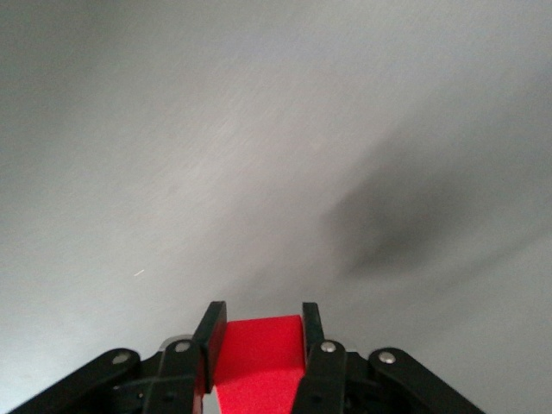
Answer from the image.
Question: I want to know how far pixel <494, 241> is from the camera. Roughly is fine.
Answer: Pixel <494, 241> sits about 19 centimetres away.

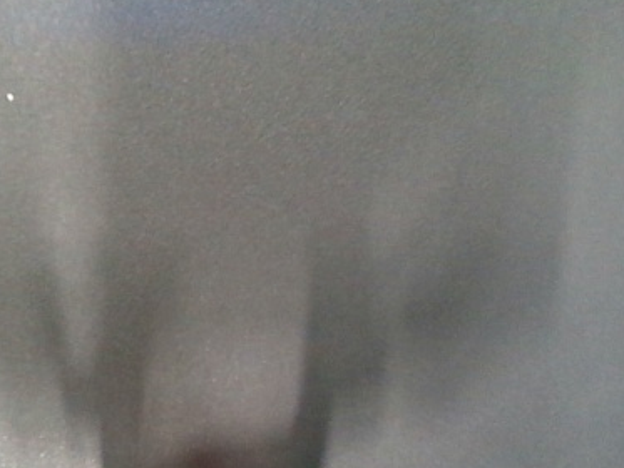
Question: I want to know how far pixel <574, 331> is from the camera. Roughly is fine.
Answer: Pixel <574, 331> sits about 17 centimetres away.

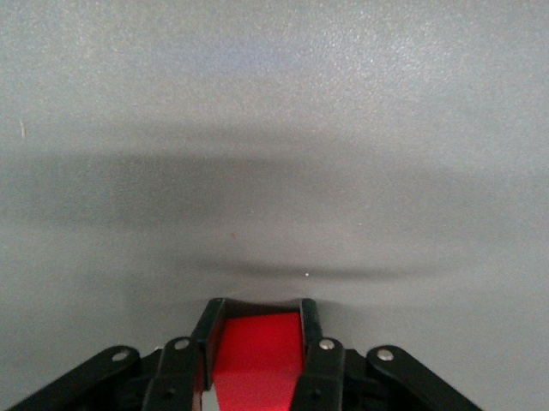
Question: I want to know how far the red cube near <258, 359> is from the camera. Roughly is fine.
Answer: The red cube near <258, 359> sits about 13 centimetres away.

